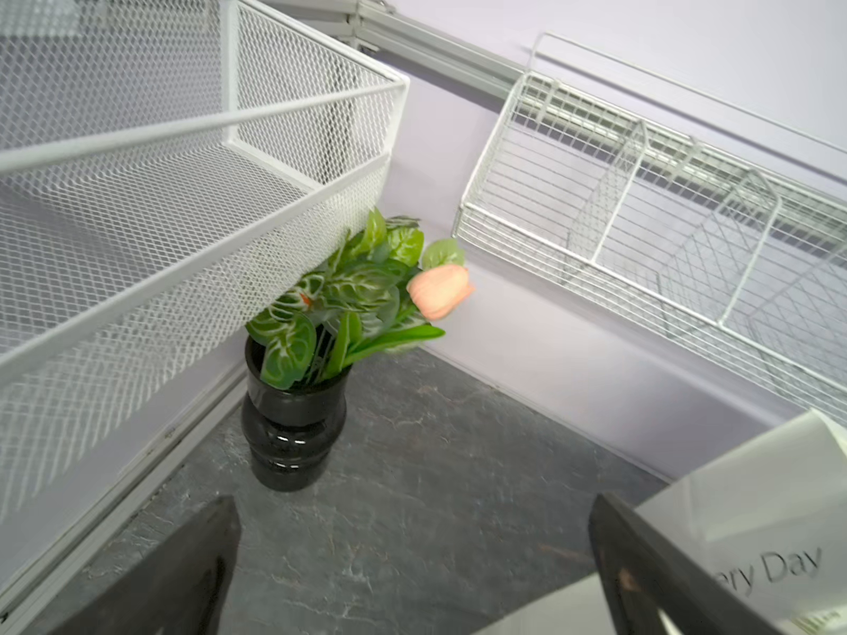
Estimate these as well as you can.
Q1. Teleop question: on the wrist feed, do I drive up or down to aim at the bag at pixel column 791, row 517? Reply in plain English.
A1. Needs to go down.

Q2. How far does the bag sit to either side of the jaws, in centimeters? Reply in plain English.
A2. Just about 30 cm to the right.

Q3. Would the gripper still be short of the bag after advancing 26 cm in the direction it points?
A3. Nope.

